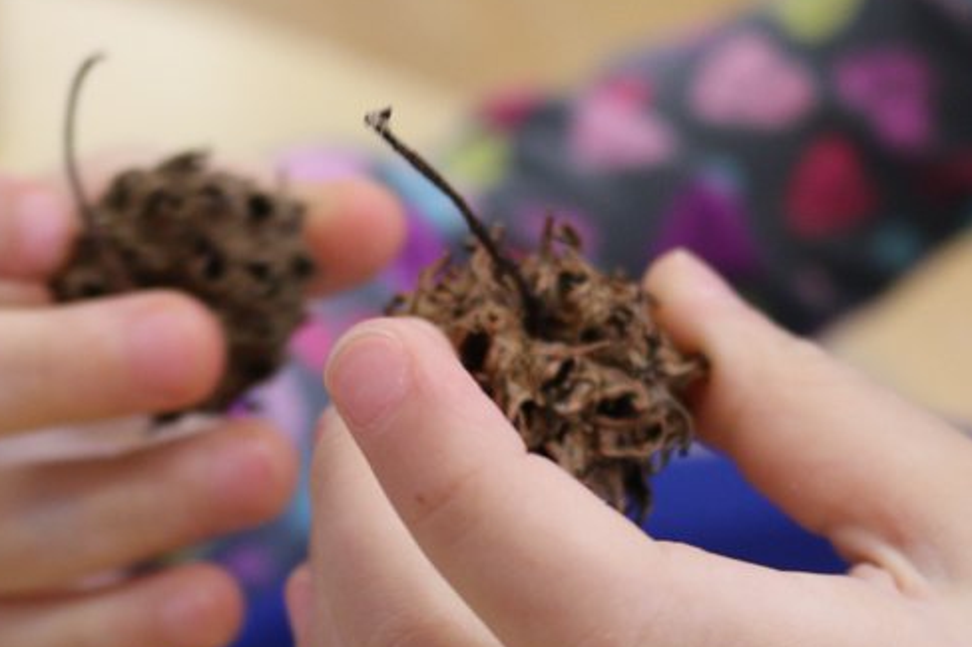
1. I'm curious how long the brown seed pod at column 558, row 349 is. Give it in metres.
About 0.052 m
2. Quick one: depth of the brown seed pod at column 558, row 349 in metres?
About 0.372 m
